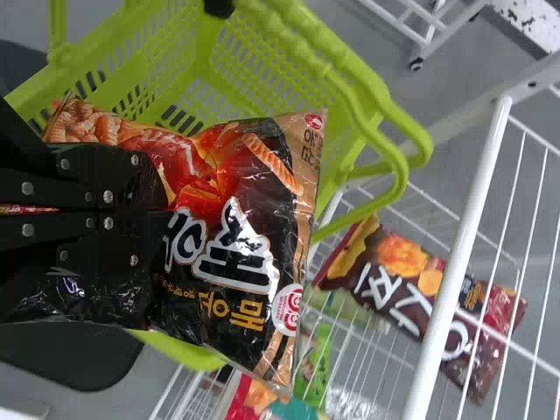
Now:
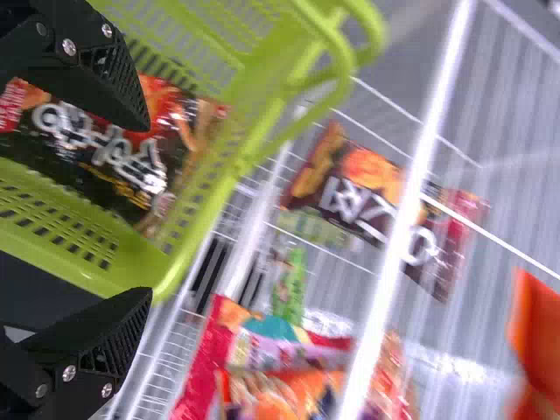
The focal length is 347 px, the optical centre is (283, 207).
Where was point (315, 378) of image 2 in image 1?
out of view
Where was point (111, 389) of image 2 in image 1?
on the gripper
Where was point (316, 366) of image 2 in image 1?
out of view
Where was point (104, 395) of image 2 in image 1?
on the gripper
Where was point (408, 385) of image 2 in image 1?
out of view
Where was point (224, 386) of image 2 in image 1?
out of view
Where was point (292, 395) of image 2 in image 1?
out of view
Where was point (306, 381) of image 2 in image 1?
out of view
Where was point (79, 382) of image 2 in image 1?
on the gripper
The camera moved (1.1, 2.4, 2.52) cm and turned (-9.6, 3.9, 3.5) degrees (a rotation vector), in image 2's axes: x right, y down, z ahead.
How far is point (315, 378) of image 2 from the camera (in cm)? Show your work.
In image 1: out of view, so can't triangulate
Depth ≈ 33.9 cm
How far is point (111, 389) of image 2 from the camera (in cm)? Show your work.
In image 1: it moves with the camera, so can't triangulate
Depth ≈ 11.7 cm
